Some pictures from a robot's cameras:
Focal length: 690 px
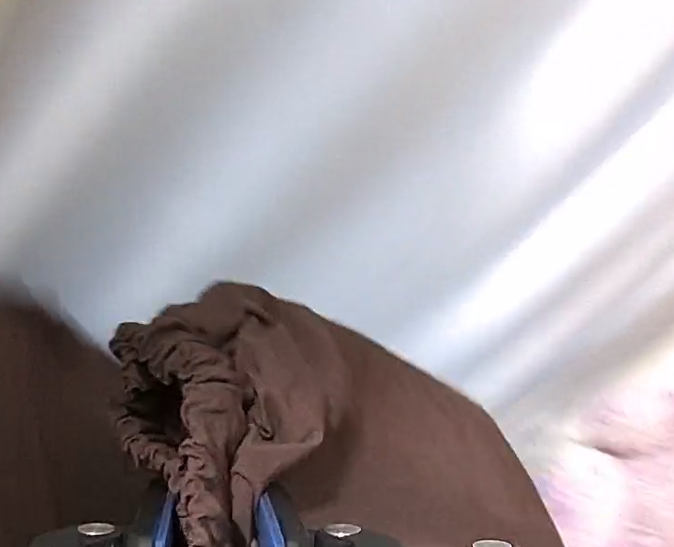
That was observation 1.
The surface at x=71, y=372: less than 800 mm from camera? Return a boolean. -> True
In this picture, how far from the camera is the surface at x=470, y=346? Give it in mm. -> 610 mm.
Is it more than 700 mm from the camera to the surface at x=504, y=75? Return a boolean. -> False
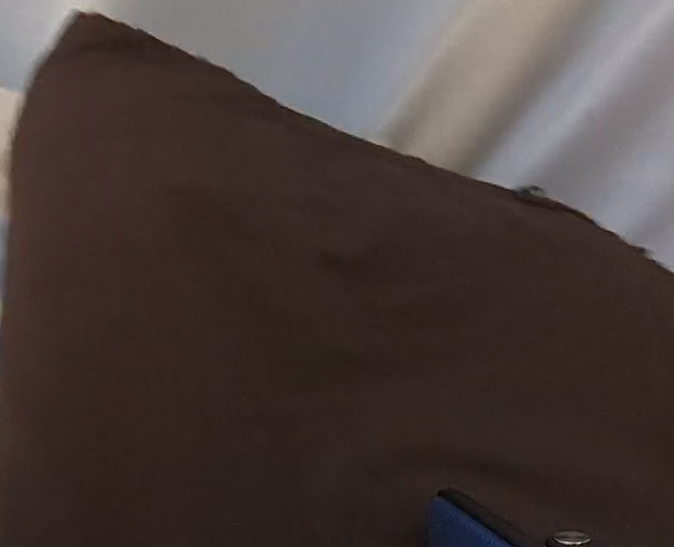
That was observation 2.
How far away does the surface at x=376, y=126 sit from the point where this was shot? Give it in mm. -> 419 mm.
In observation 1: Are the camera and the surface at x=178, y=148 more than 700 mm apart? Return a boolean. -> False
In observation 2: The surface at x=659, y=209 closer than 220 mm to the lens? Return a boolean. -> False
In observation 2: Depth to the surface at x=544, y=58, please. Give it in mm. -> 399 mm.
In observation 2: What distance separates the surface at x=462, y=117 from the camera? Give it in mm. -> 414 mm.
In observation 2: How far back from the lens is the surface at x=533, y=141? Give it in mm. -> 456 mm.
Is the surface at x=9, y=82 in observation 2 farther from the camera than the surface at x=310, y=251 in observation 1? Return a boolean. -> False
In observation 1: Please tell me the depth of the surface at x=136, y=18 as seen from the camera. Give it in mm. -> 326 mm.
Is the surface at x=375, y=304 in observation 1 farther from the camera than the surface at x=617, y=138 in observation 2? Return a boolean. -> True
